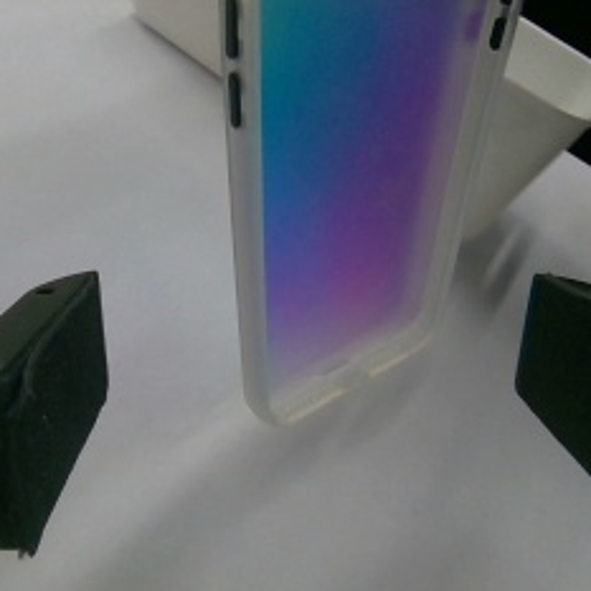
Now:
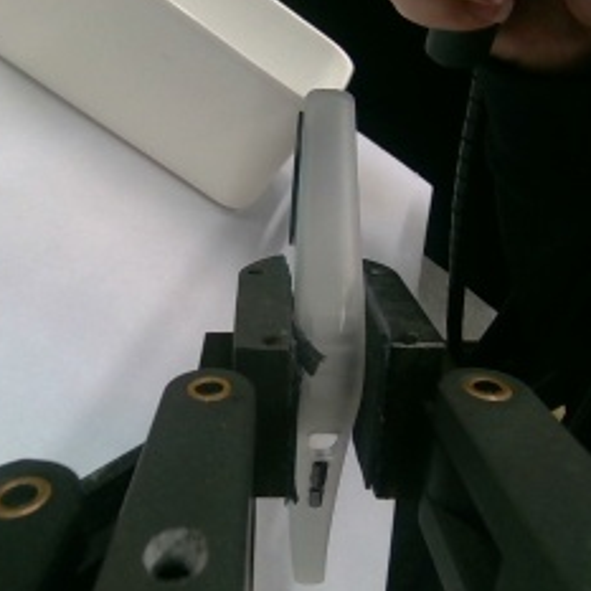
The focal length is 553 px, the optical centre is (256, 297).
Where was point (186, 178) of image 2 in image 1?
hidden
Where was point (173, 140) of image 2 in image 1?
hidden
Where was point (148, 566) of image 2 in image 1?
on the gripper
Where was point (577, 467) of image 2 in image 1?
on the gripper
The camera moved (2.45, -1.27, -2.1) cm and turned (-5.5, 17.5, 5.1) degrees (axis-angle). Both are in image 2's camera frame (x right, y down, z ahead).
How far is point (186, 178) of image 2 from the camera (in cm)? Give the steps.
Same point in image 1: hidden, so can't triangulate
Depth by eye ≈ 34.1 cm
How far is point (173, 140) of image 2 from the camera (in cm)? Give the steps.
Same point in image 1: hidden, so can't triangulate
Depth by eye ≈ 32.4 cm
